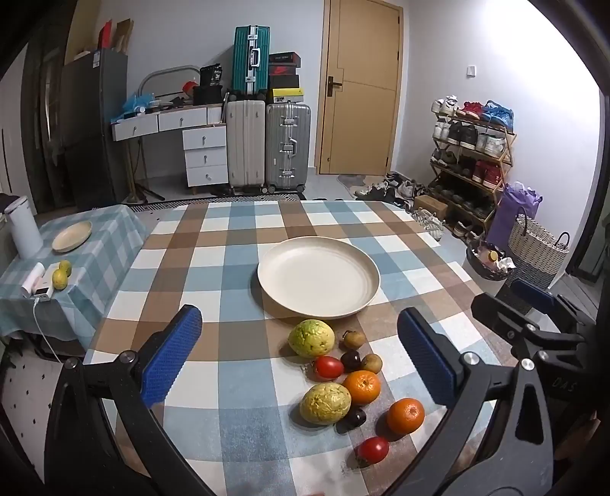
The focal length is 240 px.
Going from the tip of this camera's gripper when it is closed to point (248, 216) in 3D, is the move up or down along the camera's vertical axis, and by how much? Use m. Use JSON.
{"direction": "up", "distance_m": 0.092}

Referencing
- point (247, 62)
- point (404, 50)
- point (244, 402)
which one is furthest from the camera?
point (404, 50)

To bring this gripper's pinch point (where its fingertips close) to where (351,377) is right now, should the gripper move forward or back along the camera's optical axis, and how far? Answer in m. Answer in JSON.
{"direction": "forward", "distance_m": 0.084}

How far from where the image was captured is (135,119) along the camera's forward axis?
1.290 metres

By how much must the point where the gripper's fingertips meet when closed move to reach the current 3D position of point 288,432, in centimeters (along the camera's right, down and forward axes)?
(-1.1, 16.4, 5.0)

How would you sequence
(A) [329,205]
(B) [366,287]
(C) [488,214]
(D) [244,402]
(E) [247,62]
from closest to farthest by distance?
(D) [244,402] < (B) [366,287] < (A) [329,205] < (C) [488,214] < (E) [247,62]

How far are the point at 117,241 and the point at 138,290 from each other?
1.835ft

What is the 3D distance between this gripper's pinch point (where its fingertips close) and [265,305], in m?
0.222

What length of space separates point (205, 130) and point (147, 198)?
80.9 cm

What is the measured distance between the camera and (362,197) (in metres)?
1.828

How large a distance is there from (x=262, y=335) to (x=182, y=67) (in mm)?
2292

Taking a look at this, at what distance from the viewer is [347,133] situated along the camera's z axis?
227.3 cm

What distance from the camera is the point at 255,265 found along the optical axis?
416mm

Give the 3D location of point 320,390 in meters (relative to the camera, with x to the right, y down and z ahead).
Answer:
(0.020, 0.143, 0.188)

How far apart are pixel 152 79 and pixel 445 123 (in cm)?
254.0

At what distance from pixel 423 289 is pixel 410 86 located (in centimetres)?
260.9

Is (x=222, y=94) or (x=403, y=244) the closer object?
(x=403, y=244)

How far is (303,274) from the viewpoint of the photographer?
0.396 metres

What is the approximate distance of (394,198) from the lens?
1.777 m

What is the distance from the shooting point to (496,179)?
3.583 ft

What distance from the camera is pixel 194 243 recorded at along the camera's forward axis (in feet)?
1.514

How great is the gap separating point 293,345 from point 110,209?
1.010 meters

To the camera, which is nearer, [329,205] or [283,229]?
[283,229]

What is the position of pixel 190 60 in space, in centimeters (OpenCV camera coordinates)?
(-99.8, -163.1, 150.0)

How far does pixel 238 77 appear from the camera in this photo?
1.413 meters

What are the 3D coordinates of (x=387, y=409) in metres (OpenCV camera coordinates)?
(0.101, 0.193, 0.201)

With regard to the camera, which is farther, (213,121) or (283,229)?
(213,121)
